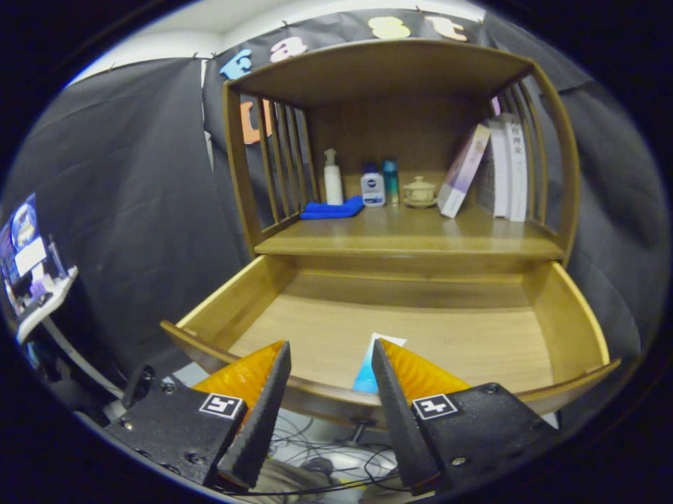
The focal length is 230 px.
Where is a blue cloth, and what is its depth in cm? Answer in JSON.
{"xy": [319, 211], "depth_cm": 54.6}
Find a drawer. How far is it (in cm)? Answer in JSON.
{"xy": [495, 319], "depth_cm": 28.1}
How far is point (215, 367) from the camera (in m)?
0.196
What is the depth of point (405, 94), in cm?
43.0
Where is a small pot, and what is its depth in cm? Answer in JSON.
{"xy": [420, 190], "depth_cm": 50.2}
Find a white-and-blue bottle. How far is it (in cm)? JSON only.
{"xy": [373, 181], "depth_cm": 56.4}
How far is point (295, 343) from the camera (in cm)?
31.1
